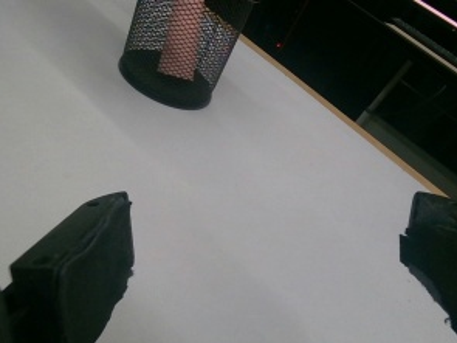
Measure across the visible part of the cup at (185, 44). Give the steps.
Actual size: about 7.7 cm
Endpoints: (131, 28), (228, 58)
Size in the image = sqrt((228 - 131)^2 + (58 - 28)^2) = 102 px
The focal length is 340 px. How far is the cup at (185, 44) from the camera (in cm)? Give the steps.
Distance = focal length * actual size / size in the image = 340 * 7.7 / 102 = 25.7 cm
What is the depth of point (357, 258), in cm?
24.1
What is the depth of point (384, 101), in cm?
162.6
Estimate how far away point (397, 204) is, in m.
0.34
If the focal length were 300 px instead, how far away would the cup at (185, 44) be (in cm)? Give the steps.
Distance = focal length * actual size / size in the image = 300 * 7.7 / 102 = 22.6 cm
